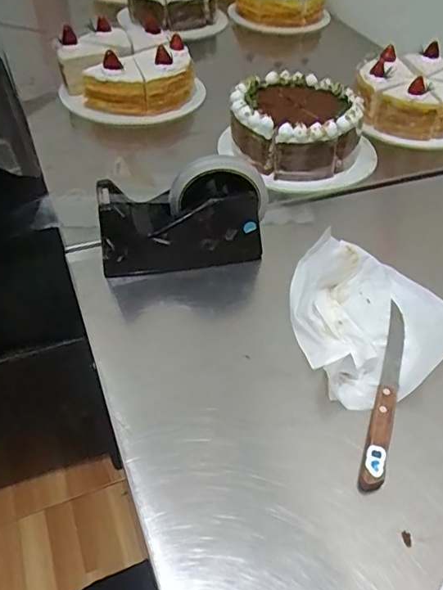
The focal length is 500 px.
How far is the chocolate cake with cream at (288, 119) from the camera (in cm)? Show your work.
Endpoints: (229, 126), (362, 126)
Real span ≈ 17.2 cm
Apparent span = 362 - 229 = 133 px
Distance = focal length × real span / apparent span = 500 × 17.2 / 133 = 64.7 cm
